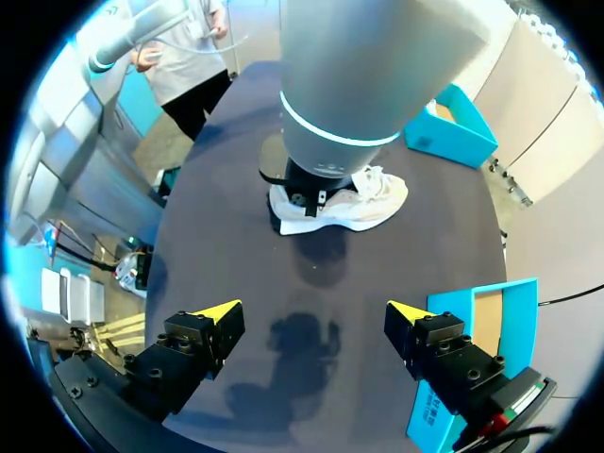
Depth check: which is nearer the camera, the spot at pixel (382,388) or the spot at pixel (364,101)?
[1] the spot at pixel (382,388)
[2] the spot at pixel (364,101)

2

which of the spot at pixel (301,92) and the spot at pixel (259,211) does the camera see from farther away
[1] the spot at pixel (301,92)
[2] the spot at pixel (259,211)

2

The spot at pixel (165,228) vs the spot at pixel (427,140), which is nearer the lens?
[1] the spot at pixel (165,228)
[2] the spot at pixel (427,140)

1

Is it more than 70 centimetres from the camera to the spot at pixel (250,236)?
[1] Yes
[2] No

2

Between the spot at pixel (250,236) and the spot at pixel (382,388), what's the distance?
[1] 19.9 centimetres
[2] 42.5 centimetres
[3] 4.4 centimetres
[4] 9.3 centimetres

2

